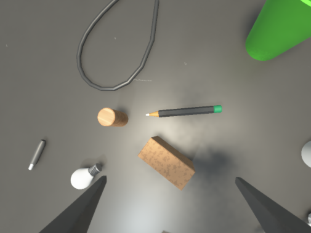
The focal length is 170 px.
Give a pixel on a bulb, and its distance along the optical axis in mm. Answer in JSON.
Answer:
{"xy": [85, 175], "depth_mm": 236}

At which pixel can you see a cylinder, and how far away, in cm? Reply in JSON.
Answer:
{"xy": [112, 117], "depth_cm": 20.5}

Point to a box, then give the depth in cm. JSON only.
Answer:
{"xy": [168, 161], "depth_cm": 18.6}

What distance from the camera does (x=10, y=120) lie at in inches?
11.34

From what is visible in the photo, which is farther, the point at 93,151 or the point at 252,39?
the point at 93,151

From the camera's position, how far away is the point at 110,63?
26.9 cm

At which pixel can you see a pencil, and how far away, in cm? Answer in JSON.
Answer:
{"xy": [187, 111], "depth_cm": 23.5}

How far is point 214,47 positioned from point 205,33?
0.082 ft

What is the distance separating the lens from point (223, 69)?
0.793 ft

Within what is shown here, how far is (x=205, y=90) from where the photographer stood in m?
0.243

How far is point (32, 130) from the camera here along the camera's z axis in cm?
28.0

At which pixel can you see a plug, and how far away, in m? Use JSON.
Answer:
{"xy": [37, 154], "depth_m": 0.265}

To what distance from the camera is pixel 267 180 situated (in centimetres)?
22.3

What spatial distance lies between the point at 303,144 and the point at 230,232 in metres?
0.149

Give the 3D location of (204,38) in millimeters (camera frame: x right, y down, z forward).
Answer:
(72, -114, 249)

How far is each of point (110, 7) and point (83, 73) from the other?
113mm

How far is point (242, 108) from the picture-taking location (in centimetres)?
23.4

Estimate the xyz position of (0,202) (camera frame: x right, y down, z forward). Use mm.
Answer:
(-255, 141, 280)

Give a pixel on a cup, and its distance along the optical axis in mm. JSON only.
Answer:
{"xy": [280, 28], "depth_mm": 160}

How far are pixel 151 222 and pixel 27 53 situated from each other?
1.119 feet

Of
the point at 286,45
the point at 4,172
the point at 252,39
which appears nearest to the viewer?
the point at 286,45

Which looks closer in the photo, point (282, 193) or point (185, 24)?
point (282, 193)

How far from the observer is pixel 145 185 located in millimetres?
246
